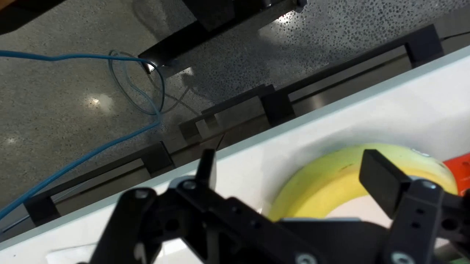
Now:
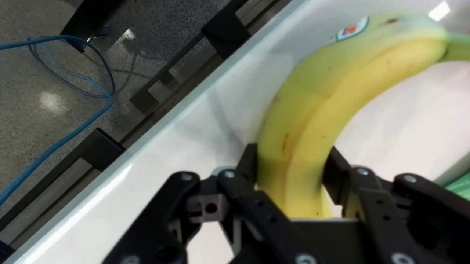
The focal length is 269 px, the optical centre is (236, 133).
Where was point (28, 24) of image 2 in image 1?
[115, 40]
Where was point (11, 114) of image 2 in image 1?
[69, 103]
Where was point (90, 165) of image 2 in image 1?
[141, 164]
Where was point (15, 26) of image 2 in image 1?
[105, 38]
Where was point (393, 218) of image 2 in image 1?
on the gripper
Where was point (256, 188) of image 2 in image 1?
on the gripper
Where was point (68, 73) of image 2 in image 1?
[129, 85]
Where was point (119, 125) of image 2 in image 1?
[151, 141]
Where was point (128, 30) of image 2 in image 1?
[190, 68]
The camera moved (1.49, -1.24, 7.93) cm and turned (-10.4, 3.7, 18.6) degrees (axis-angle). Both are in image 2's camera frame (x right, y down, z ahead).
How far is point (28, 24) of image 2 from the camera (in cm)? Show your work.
Same point in image 1: (115, 40)
Lens distortion: small
Corrected for the turn = (115, 40) rotated by (10.4, -3.7, -18.6) degrees = (49, 30)
Shift in x = 49 - 28 = 21 px
Pixels from centre = 49 - 236 = -187 px
Depth = (focal length * move right - pixels from centre * move ahead) / shift = (269 * 1.49 - (-187) * 7.93) / 21 = (400.81 - (-1482.91)) / 21 = 1883.72 / 21 = 89.7 cm
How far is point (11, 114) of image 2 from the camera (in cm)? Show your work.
Same point in image 1: (69, 103)
Lens distortion: small
Corrected for the turn = (69, 103) rotated by (10.4, -3.7, -18.6) degrees = (32, 113)
Shift in x = 32 - 11 = 21 px
Pixels from centre = 32 - 236 = -204 px
Depth = (focal length * move right - pixels from centre * move ahead) / shift = (269 * 1.49 - (-204) * 7.93) / 21 = (400.81 - (-1617.72)) / 21 = 2018.53 / 21 = 96.1 cm
